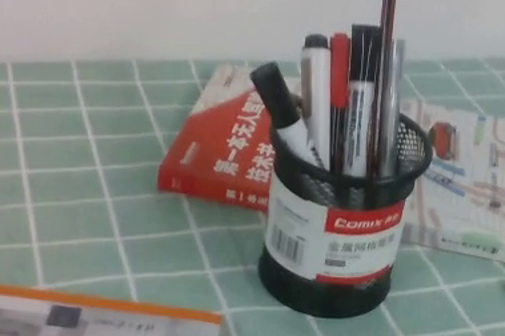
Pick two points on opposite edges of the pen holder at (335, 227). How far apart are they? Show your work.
Actual size ≈ 7.8 cm
Opposite edges: (269, 208), (403, 220)
Size in the image = √((403 - 269)² + (220 - 208)²) = 135 px
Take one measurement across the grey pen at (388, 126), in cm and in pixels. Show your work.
Actual size ≈ 7.2 cm
Opposite edges: (386, 176), (394, 42)
Size in the image = √((394 - 386)² + (176 - 42)²) = 134 px
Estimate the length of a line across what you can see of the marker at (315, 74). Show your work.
Actual size ≈ 5.8 cm
Opposite edges: (315, 35), (315, 144)
Size in the image = 144 - 35 = 109 px
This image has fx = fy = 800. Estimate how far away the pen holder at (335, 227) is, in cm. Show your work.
Depth = focal length × actual size / size in the image = 800 × 7.8 / 135 = 46.2 cm
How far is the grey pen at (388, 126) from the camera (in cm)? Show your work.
Depth = focal length × actual size / size in the image = 800 × 7.2 / 134 = 43.0 cm
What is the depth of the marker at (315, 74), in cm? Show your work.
Depth = focal length × actual size / size in the image = 800 × 5.8 / 109 = 42.6 cm
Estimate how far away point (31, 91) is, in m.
0.652
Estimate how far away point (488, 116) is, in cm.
71.3
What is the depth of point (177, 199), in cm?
56.5
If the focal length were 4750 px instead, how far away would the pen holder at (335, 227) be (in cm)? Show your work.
Depth = focal length × actual size / size in the image = 4750 × 7.8 / 135 = 274.4 cm
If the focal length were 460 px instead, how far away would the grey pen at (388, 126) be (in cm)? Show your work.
Depth = focal length × actual size / size in the image = 460 × 7.2 / 134 = 24.7 cm
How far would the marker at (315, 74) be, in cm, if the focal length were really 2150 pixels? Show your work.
Depth = focal length × actual size / size in the image = 2150 × 5.8 / 109 = 114.4 cm
